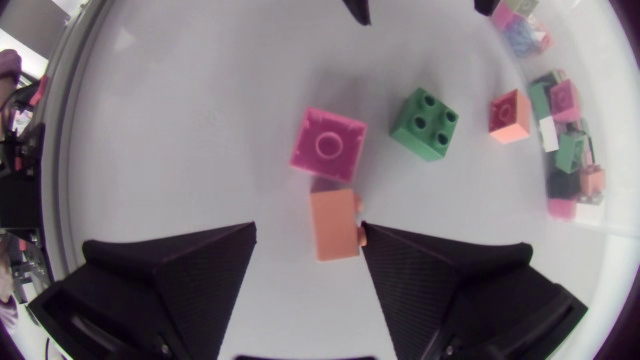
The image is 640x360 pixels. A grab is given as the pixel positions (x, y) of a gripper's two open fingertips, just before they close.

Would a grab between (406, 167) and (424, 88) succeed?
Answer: Yes

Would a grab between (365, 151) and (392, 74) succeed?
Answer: No

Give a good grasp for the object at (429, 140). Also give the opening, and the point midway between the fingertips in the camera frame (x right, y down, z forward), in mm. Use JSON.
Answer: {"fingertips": [[384, 103], [452, 150]], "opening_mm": 54, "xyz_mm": [68, -26, 128]}

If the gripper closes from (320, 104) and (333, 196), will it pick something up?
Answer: No

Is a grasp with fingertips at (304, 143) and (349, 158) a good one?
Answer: No

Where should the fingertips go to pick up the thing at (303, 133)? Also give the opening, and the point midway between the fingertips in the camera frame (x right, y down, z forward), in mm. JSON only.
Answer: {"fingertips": [[280, 136], [372, 165]], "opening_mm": 54, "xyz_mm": [9, -10, 126]}

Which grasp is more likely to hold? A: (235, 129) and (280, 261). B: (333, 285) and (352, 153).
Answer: B

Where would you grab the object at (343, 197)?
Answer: [[292, 222], [368, 217]]

